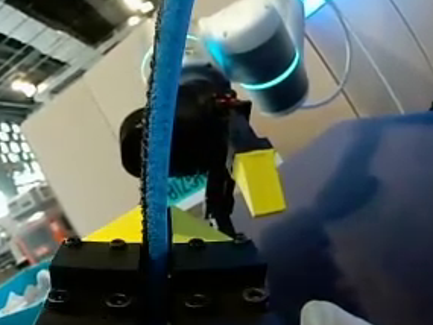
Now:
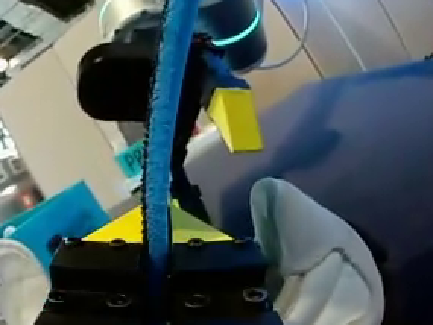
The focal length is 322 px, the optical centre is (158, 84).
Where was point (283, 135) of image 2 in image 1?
[324, 178]
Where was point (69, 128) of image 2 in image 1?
[97, 158]
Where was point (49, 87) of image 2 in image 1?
[78, 116]
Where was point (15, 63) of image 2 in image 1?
[44, 87]
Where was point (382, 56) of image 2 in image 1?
[411, 82]
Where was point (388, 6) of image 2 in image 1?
[415, 29]
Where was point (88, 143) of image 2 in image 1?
[118, 173]
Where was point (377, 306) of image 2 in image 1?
out of view
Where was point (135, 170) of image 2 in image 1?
hidden
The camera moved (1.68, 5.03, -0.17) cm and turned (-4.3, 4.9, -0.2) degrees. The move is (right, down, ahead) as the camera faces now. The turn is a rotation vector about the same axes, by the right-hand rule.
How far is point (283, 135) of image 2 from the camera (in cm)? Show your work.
In image 1: (324, 178)
Lens distortion: too large to triangulate
Estimated depth ≈ 60.8 cm
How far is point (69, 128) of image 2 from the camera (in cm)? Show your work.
In image 1: (97, 158)
Lens distortion: small
Without the rotation = (97, 158) rotated by (4.3, -4.9, 0.2) degrees = (69, 134)
Parallax in y = 134 − 128 = 6 px, too small to triangulate
Estimated depth ≈ 249.8 cm
